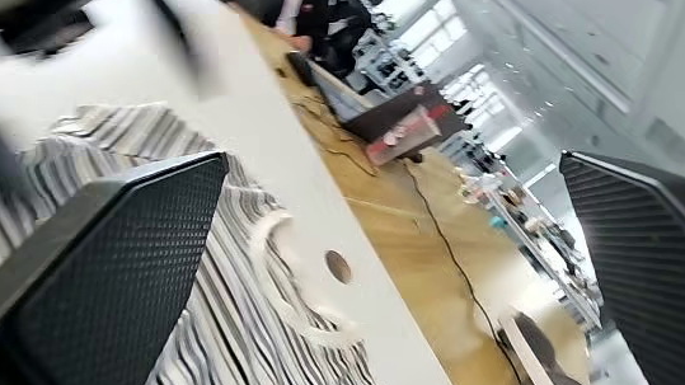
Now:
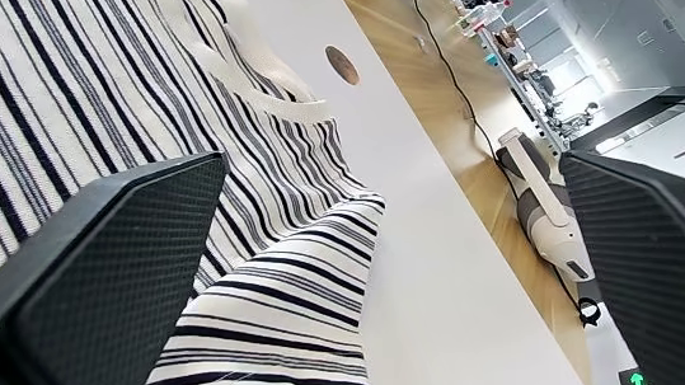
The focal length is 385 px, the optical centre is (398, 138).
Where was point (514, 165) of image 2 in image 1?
[514, 349]
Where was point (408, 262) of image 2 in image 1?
out of view
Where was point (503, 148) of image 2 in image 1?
[502, 329]
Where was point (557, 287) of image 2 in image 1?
out of view
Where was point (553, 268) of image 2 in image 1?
out of view
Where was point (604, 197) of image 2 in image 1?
on the gripper
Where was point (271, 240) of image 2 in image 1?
out of view
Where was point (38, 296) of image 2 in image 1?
on the gripper
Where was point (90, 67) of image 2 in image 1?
hidden
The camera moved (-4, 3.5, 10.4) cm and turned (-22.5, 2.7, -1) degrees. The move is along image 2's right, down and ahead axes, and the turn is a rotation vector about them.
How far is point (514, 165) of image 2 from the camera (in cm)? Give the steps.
Match in image 1: (514, 349)
Lens distortion: small
With the camera's turn undone = (514, 349) rotated by (22.5, -2.7, 1) degrees = (480, 180)
Disparity in x = 480 − 514 = -34 px
Pixels from centre = 480 − 398 = 82 px
Depth = (focal length × move right − pixels from centre × move ahead) ÷ disparity = (385 × (-4) − 82 × 10.4) ÷ (-34) = (-1540 − 852.8) ÷ (-34) = -2392.8 ÷ (-34) = 70.4 cm
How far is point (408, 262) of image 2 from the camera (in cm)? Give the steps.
Match in image 1: out of view, so can't triangulate
Depth by eye ≈ 28.3 cm
